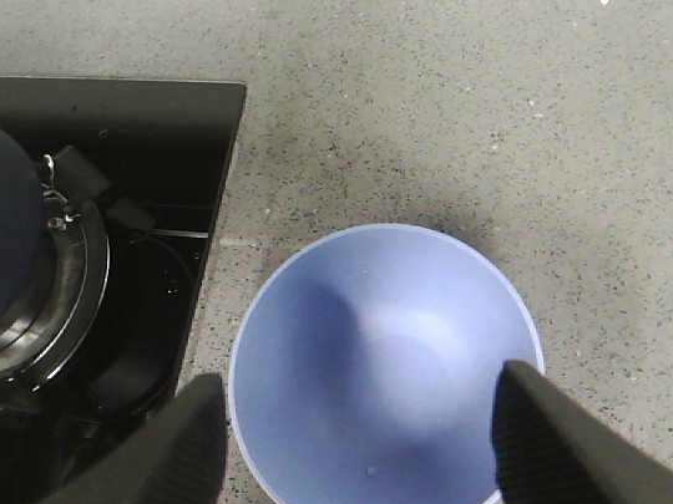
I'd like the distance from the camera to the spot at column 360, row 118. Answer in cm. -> The camera is 42.3 cm from the spot at column 360, row 118.
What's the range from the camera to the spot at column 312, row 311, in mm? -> Close to 349 mm.
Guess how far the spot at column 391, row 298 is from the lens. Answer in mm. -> The depth is 354 mm.
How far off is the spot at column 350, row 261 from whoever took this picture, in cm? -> The spot at column 350, row 261 sits about 33.5 cm away.
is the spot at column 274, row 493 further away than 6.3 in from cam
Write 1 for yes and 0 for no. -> 1
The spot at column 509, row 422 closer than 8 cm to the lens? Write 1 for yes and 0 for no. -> 0
